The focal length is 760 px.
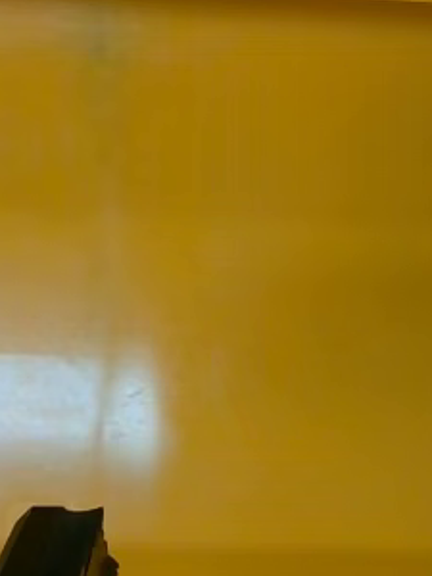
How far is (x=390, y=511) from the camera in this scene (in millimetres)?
314

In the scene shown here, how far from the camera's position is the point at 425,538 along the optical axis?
12.60 inches

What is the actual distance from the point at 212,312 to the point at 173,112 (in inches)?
2.89

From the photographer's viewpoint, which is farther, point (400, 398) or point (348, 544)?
point (348, 544)

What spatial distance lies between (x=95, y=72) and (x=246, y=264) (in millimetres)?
82

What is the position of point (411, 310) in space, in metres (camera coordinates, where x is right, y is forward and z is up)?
(0.070, 0.269, -0.008)

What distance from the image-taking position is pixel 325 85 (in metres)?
0.231

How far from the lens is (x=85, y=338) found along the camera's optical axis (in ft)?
0.917

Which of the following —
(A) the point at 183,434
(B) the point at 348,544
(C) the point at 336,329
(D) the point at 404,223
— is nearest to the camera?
(D) the point at 404,223

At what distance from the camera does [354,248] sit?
0.258 metres

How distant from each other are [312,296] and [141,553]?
135 mm

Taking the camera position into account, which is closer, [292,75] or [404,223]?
[292,75]

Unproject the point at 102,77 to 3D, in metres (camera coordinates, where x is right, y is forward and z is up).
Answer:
(-0.036, 0.233, 0.066)

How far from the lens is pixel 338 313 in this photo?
271mm

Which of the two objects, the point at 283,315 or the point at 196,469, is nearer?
the point at 283,315

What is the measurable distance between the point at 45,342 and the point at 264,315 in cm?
7.9

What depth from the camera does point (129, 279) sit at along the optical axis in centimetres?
26.7

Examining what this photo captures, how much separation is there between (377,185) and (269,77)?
2.02 inches

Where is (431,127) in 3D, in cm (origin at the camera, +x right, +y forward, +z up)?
(7.0, 23.6, 5.2)

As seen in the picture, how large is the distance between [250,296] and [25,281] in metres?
0.078

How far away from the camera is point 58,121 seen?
0.241m

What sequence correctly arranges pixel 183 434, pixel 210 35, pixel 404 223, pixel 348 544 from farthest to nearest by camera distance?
pixel 348 544, pixel 183 434, pixel 404 223, pixel 210 35

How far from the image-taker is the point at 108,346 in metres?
0.280
